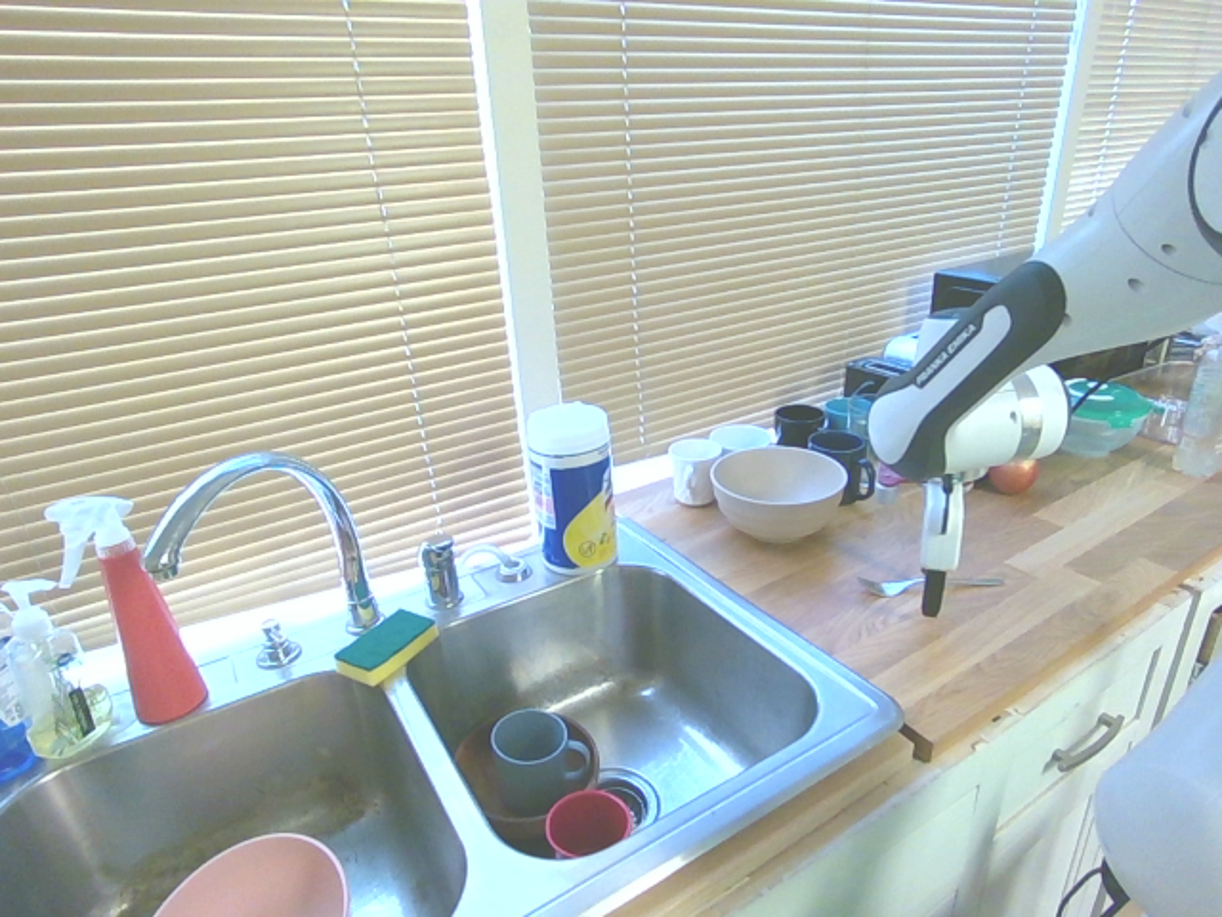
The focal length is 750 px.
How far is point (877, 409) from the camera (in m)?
0.697
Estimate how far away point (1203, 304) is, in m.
0.474
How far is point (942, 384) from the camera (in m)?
0.615
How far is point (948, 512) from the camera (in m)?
0.749
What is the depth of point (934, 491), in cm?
78.9
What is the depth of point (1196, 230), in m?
0.437
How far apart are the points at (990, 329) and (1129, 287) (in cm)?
9.3
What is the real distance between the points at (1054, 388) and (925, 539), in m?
0.193
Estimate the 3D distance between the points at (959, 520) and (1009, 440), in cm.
11.9
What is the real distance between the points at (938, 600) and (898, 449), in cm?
26.9
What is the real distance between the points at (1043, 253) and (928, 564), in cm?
35.9
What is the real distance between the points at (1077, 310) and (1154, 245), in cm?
6.0
